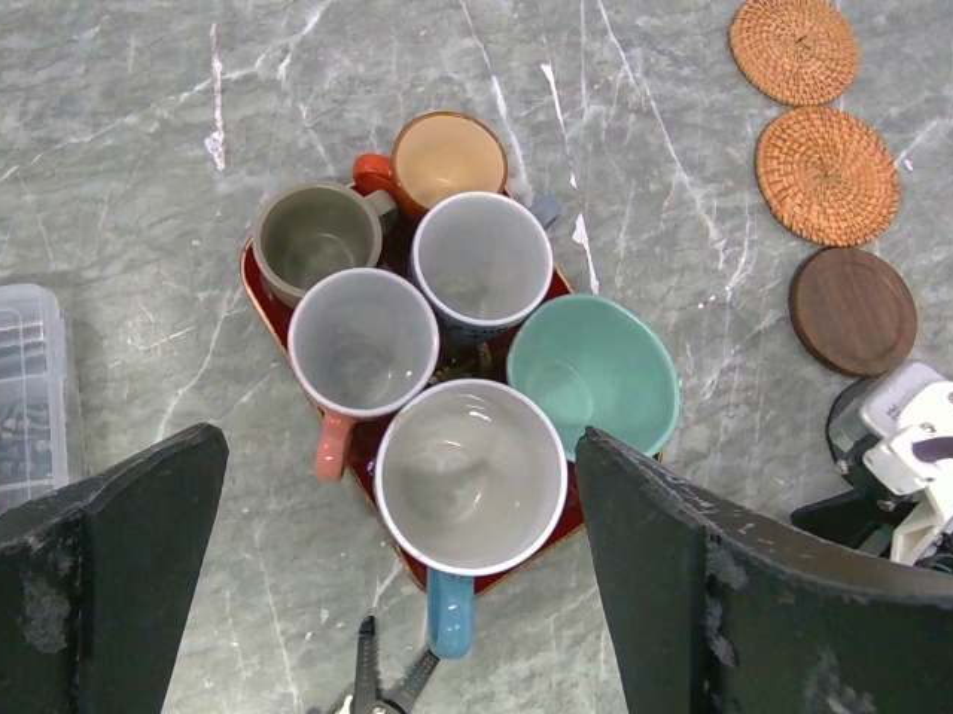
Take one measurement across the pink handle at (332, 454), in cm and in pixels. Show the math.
Physical size ≈ 3.2 cm
Edge pixels: (327, 481), (340, 414)
Apparent size = √((340 − 327)² + (481 − 414)²) = 68 px
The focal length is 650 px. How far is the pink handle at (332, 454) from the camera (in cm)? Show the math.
Depth = focal length × physical size / apparent size = 650 × 3.2 / 68 = 30.6 cm
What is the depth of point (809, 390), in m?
0.416
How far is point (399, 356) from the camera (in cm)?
35.3
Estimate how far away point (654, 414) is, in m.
0.345
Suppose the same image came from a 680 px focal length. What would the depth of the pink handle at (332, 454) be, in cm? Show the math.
Depth = focal length × physical size / apparent size = 680 × 3.2 / 68 = 32.0 cm
